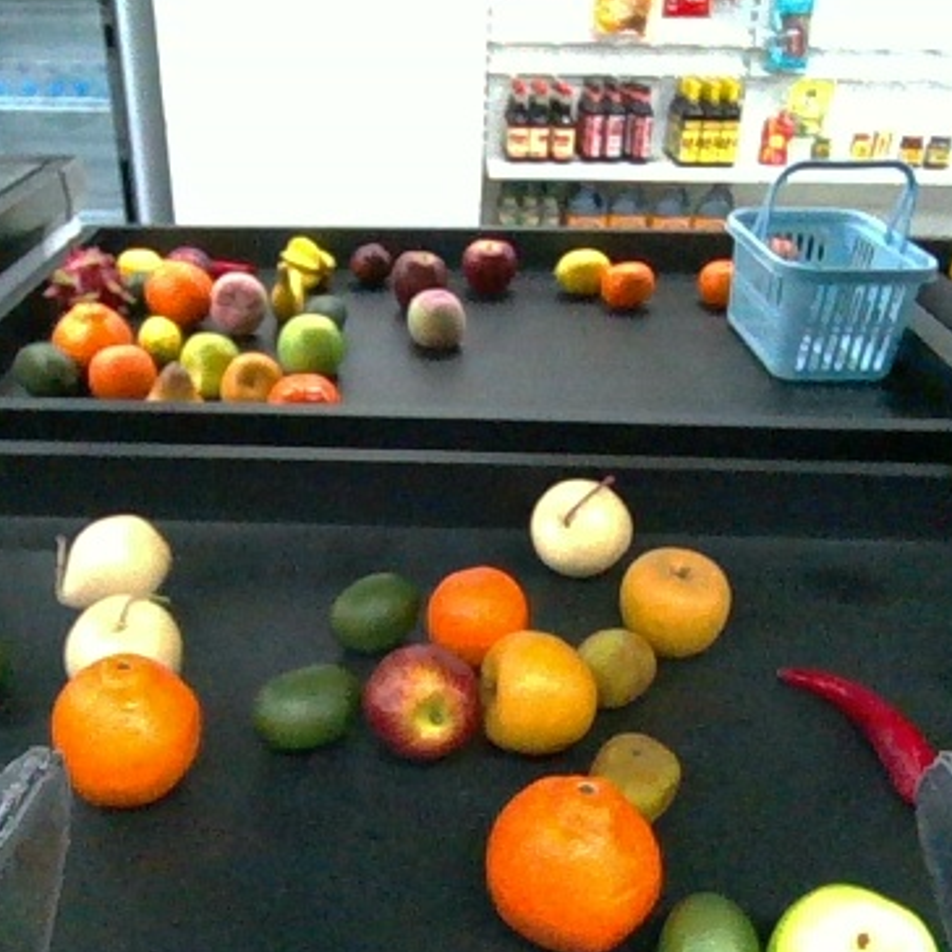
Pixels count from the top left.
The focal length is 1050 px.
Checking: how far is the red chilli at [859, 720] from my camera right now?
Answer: Roughly 74.6 centimetres
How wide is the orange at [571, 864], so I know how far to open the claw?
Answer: Roughly 9.8 centimetres
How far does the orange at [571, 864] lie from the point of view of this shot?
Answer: Roughly 56.0 centimetres
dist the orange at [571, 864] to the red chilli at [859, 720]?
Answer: Roughly 30.6 centimetres
